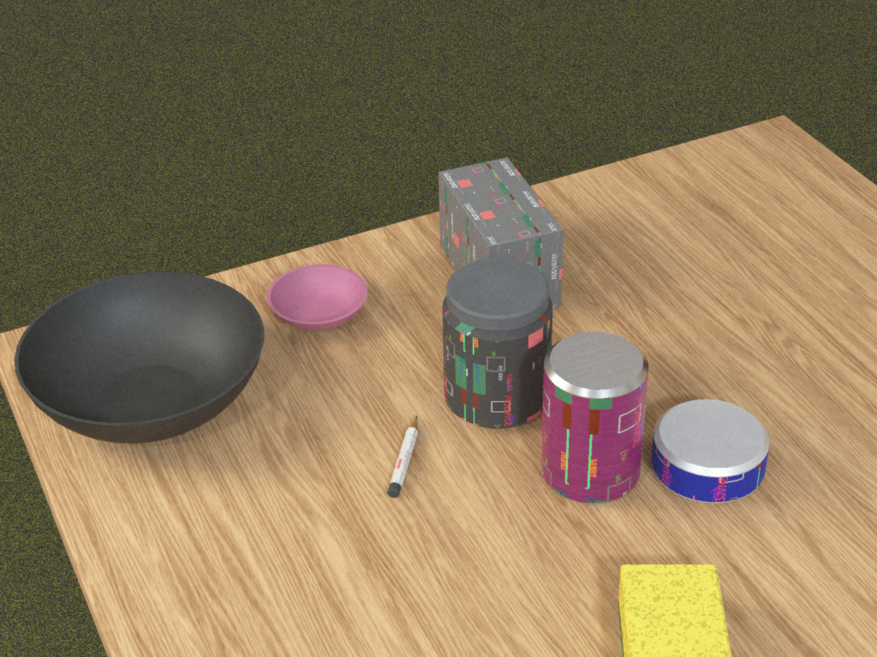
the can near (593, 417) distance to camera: 107.5cm
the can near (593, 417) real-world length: 12.6cm
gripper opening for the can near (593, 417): 7.3cm
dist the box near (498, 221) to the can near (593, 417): 26.7cm
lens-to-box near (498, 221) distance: 128.6cm
